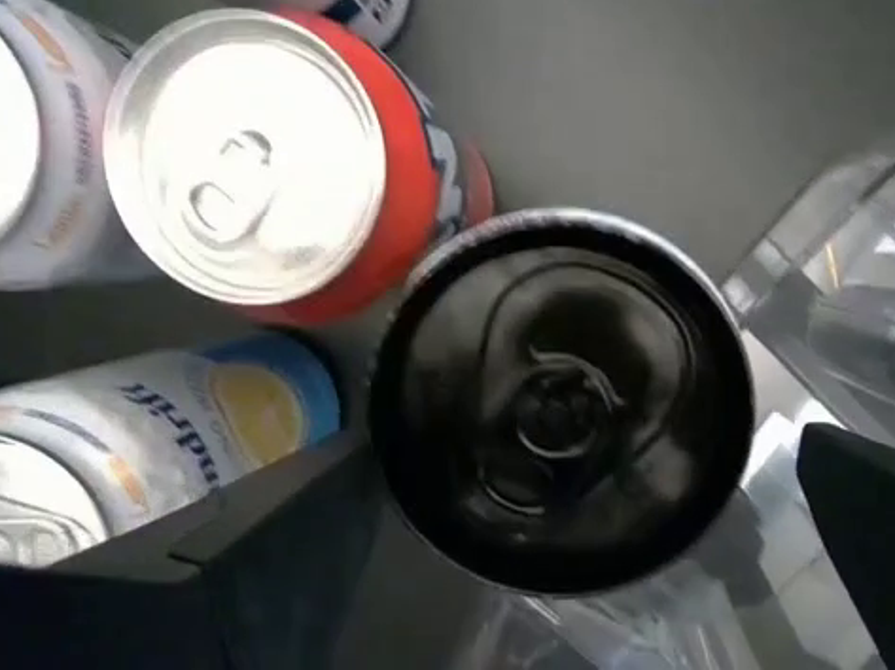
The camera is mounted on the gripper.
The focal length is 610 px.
Query: If the items were numbered upward starting from the bottom of the picture, which of the red can located at column 292, row 169 or the dark-topped can located at column 562, row 400 gets the larger number?
Result: The red can
Query: Once the picture is rotated 180 degrees, which would have the smaller top-origin y pixel value, the dark-topped can located at column 562, row 400 or the red can located at column 292, row 169?
Result: The dark-topped can
Query: Scanning the photo from the right edge inward, does the red can located at column 292, row 169 show up earlier than the dark-topped can located at column 562, row 400?
Result: No
Query: Which way should I push the red can located at column 292, row 169 to get it closer to the dark-topped can located at column 562, row 400: left or right, from the camera's view?
Result: Right
